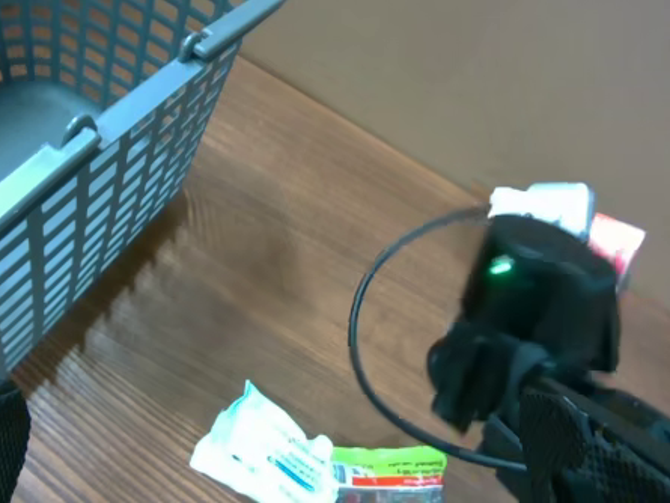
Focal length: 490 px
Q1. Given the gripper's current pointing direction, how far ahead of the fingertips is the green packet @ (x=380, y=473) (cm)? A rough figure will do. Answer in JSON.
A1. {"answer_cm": 22}

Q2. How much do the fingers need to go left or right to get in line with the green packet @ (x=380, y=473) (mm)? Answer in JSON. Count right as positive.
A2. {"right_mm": 89}

